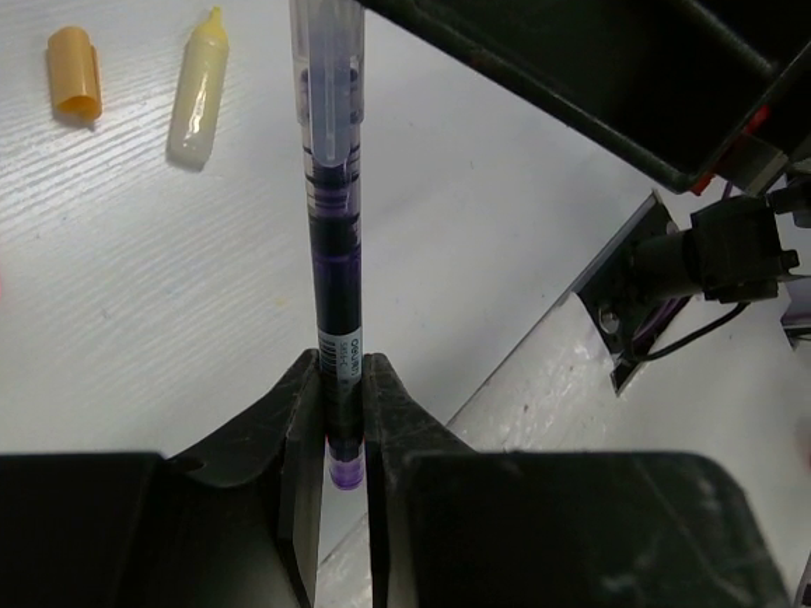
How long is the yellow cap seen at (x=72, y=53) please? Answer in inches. 1.7 in
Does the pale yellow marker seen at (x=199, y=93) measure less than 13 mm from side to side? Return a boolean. False
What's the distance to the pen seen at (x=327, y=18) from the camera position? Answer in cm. 8.3 cm
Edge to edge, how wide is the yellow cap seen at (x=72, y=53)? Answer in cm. 2.4 cm
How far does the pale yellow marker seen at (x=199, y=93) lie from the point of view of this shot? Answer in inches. 12.7 in
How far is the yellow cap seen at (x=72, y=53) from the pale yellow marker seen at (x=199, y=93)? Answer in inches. 2.7 in
